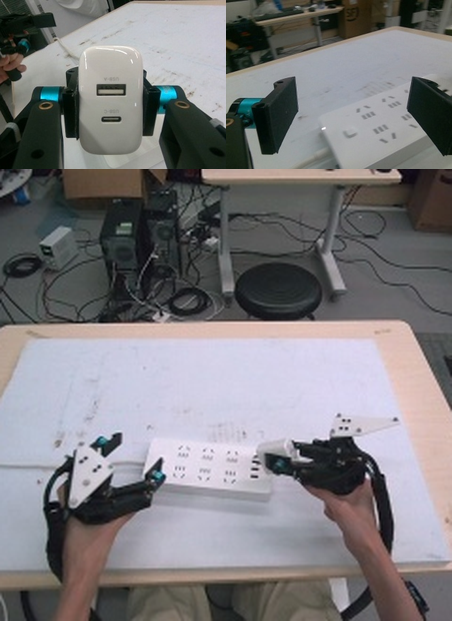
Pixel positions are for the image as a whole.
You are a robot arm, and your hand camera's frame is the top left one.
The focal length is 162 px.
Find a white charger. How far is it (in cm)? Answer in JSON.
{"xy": [110, 99], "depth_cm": 8.3}
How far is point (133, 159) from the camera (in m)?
0.167
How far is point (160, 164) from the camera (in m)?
0.156
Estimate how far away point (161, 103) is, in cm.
8.6
